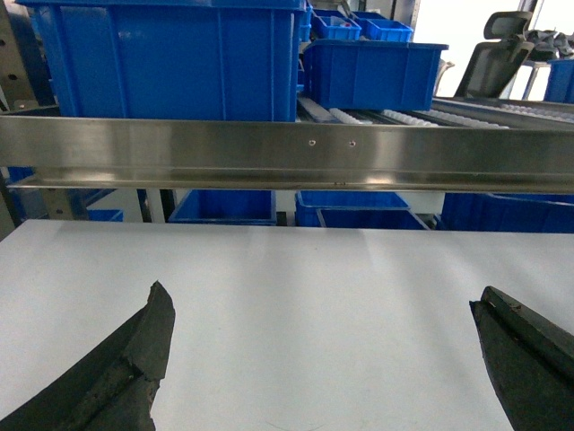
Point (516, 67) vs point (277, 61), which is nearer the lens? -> point (277, 61)
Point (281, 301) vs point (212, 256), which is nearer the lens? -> point (281, 301)
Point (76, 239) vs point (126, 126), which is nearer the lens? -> point (126, 126)
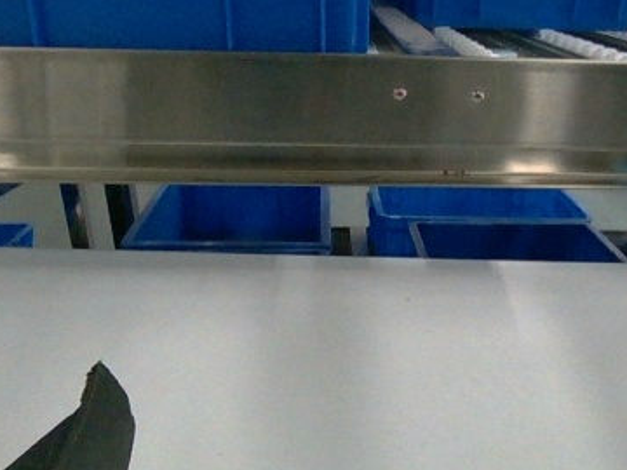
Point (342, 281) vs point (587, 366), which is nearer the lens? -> point (587, 366)
